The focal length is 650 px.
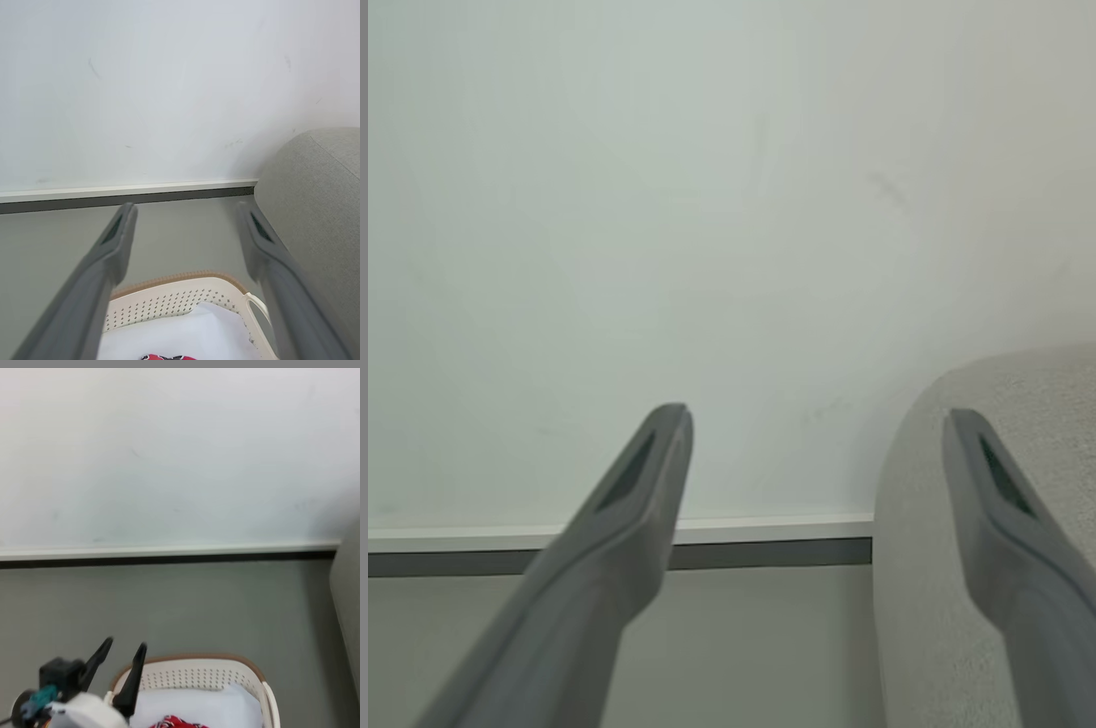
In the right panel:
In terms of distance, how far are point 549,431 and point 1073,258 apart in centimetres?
54.9

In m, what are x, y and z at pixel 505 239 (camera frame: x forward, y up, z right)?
(0.605, 0.111, -0.200)

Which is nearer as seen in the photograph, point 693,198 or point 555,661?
point 555,661

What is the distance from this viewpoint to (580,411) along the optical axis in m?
0.683

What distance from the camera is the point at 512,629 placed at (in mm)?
72

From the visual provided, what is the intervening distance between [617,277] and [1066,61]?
0.424m

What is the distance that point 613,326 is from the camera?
63.3cm

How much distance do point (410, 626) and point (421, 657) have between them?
0.165 ft

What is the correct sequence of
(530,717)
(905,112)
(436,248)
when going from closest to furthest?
(530,717) → (905,112) → (436,248)

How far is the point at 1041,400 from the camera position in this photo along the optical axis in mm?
379

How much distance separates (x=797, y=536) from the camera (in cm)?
71.6

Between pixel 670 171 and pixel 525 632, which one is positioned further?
pixel 670 171

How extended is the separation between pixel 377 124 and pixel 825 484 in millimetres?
528

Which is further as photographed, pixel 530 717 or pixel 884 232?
pixel 884 232

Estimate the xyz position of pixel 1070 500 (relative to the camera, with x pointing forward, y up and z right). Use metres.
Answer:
(0.298, -0.069, 0.170)

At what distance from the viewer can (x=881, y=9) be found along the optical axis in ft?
1.580

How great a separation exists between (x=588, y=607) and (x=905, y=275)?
53.9 centimetres

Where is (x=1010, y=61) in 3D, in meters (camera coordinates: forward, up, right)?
(0.483, 0.241, 0.219)

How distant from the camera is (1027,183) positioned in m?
0.523

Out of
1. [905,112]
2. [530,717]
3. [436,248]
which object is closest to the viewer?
[530,717]

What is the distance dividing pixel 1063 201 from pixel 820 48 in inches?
9.56

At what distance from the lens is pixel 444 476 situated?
2.429ft

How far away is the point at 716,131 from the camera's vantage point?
53.9 centimetres
